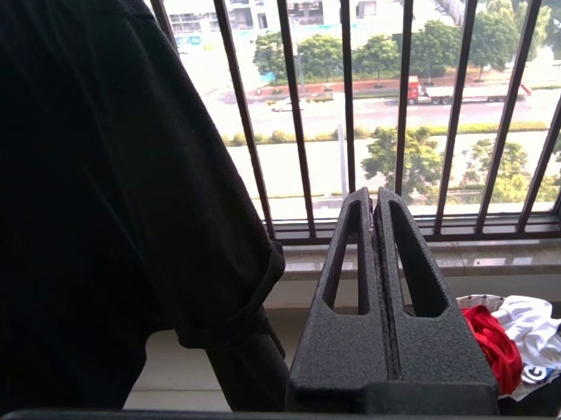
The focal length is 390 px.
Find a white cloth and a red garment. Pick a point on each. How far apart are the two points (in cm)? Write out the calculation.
White cloth: pixel (523, 314), depth ≈ 90.9 cm
Red garment: pixel (497, 346), depth ≈ 80.8 cm
Gap in the image plane ≈ 11.4 cm
Depth gap = 90.9 − 80.8 = 10.1 cm
Distance = √(gap in the image plane² + depth gap²) = √(11.4² + 10.1²) = 15.2 cm
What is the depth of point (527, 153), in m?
1.02
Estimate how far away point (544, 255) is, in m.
1.14
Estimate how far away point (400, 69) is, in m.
0.85
